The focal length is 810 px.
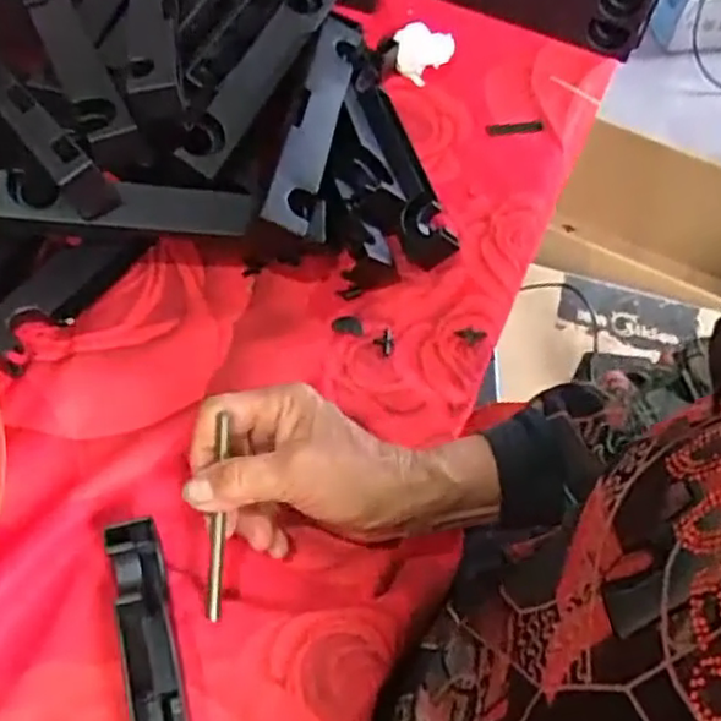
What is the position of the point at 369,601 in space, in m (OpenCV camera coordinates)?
(0.004, 0.120, 0.408)

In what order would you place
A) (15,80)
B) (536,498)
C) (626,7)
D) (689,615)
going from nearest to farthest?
(689,615) < (536,498) < (15,80) < (626,7)

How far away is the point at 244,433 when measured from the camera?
1.315ft

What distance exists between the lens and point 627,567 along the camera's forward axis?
0.870 ft

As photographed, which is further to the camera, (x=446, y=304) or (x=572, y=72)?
(x=572, y=72)

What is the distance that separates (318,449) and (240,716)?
12.6 cm

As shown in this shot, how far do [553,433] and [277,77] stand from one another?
0.304m

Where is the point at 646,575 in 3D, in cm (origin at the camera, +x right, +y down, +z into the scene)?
(8.9, 6.7, 25.5)

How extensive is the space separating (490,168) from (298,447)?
320mm

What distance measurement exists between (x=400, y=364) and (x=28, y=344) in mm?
224

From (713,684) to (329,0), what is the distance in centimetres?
53.7

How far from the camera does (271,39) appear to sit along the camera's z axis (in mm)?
567

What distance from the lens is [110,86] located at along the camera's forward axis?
20.40 inches

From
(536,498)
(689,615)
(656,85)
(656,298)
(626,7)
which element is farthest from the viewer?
(656,85)

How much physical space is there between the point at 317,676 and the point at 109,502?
134 mm

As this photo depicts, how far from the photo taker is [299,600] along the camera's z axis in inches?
16.02

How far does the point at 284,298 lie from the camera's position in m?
0.515

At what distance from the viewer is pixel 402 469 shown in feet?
1.268

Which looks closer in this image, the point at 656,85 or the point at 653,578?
the point at 653,578

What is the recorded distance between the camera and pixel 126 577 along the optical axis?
0.378 metres

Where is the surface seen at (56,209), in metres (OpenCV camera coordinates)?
(-0.179, -0.089, 0.467)

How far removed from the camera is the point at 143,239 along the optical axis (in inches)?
19.72

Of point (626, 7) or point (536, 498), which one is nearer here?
point (536, 498)
